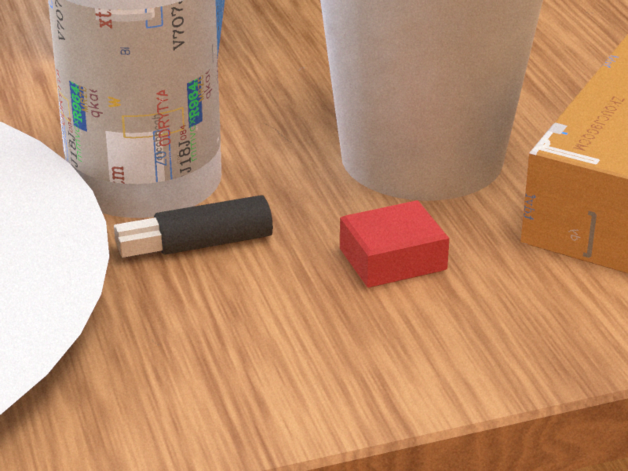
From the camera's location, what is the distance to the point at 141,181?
0.550 m

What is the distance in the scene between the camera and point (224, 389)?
0.477m

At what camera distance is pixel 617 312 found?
511 mm

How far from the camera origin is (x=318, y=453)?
452mm

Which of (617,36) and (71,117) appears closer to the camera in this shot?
(71,117)

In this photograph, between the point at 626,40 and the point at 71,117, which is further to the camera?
the point at 626,40

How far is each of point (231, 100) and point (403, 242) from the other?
14.7cm

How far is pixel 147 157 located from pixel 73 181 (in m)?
0.030

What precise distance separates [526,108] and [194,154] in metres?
0.155

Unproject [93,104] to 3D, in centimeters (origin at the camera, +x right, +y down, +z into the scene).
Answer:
(-7.9, -4.7, 53.6)

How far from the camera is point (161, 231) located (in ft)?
1.744

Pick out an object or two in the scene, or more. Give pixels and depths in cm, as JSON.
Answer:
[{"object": "block", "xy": [393, 243], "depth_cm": 51.7}]

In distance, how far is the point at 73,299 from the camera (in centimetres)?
49.2

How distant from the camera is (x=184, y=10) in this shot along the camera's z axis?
0.521 m

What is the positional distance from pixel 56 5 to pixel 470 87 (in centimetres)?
14.9

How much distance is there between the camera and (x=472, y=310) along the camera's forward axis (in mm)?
512

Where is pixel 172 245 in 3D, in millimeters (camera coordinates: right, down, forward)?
(-50, 3, 532)

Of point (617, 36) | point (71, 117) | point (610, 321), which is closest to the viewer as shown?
point (610, 321)
